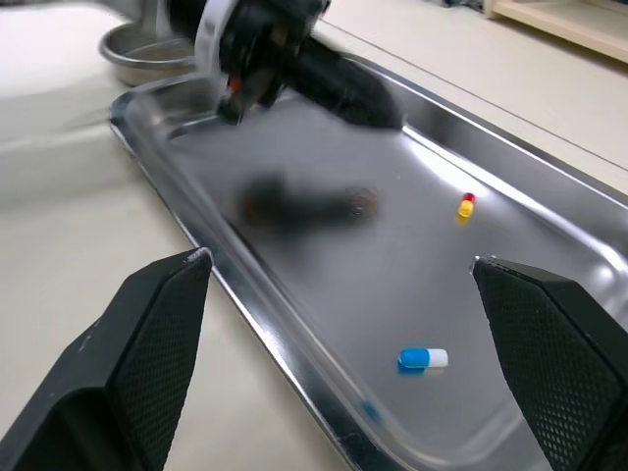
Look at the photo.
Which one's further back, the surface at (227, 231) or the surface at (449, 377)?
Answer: surface at (227, 231)
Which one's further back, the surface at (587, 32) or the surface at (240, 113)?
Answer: surface at (587, 32)
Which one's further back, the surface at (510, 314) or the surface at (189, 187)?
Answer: surface at (189, 187)
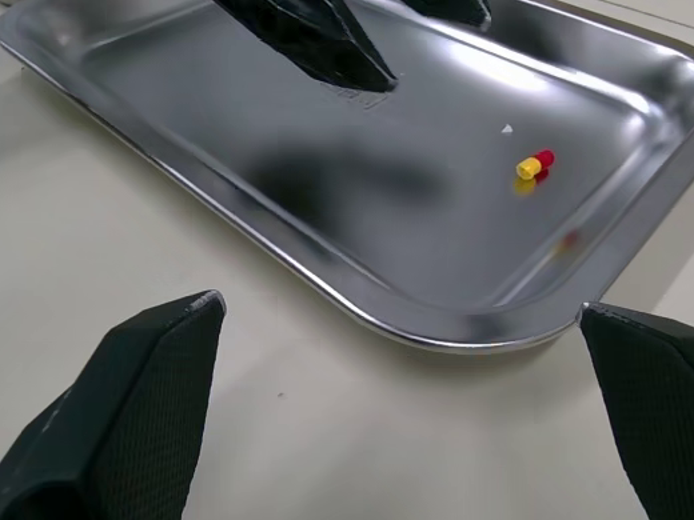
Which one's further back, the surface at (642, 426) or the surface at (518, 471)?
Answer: surface at (518, 471)
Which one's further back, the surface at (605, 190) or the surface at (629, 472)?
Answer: surface at (605, 190)
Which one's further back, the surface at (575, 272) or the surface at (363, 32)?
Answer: surface at (363, 32)
